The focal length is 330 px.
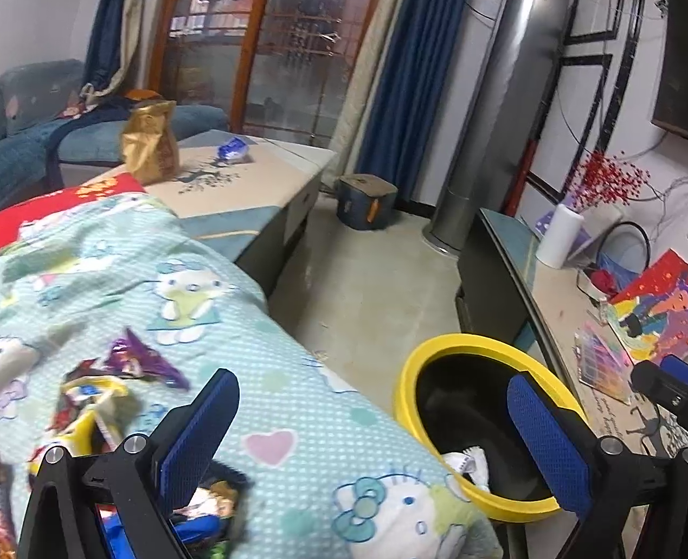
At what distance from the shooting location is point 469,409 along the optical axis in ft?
1.520

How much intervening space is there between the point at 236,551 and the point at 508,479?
450mm

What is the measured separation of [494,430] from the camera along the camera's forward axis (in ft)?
1.485

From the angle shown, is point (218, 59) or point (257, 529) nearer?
point (257, 529)

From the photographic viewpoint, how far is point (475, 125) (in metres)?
1.504

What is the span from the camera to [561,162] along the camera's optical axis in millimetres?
1281

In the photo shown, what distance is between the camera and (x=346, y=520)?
166mm

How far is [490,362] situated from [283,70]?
7.720 ft

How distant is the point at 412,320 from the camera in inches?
50.51

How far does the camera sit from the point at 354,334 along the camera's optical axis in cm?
116.2

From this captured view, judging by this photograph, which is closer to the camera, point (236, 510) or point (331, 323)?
point (236, 510)

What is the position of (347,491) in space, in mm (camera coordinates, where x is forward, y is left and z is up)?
(183, 1, -136)

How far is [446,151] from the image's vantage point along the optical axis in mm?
1932

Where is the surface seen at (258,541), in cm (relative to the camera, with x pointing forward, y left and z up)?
(14.5, 5.4, -15.2)

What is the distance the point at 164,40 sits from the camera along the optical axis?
1823 mm

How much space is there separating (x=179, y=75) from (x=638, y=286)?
3.052 metres

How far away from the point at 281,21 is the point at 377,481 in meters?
2.580

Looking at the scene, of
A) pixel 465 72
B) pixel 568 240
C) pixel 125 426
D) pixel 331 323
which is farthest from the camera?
pixel 465 72

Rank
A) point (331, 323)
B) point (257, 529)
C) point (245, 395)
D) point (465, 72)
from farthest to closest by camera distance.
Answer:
point (465, 72)
point (331, 323)
point (245, 395)
point (257, 529)

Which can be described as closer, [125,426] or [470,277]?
[125,426]

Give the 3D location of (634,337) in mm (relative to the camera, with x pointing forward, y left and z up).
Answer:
(589, -723, -147)

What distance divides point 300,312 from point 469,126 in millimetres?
1274

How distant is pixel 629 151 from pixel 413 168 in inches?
51.61
